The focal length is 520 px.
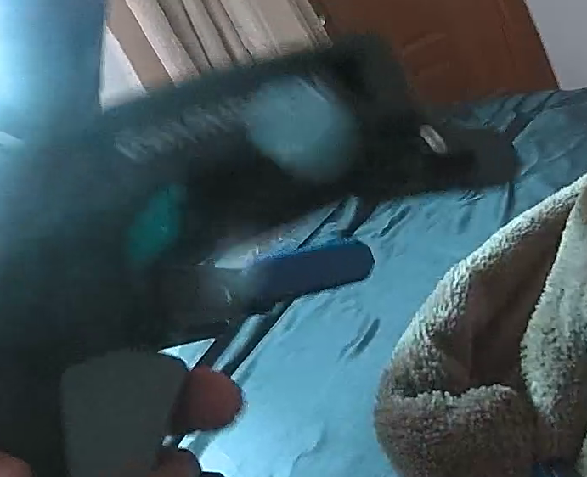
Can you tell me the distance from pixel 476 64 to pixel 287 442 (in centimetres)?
158.3

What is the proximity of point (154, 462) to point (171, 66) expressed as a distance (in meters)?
1.02

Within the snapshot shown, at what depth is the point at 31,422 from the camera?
0.278 ft

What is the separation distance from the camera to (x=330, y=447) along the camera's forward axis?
0.557 feet

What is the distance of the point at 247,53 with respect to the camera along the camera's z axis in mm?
1031

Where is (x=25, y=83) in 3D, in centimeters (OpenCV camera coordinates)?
(-5.0, -3.0, 8.5)

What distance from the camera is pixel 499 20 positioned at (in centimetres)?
154.2

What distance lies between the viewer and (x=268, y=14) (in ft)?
3.38

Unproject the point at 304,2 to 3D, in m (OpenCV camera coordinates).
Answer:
(0.006, -0.588, 1.201)

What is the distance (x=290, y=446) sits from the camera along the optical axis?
0.595 ft

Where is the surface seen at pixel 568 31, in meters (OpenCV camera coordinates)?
(0.835, -0.713, 1.426)

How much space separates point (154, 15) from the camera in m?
0.96

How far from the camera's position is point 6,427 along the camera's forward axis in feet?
0.27

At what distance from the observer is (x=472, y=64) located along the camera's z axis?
1512 mm
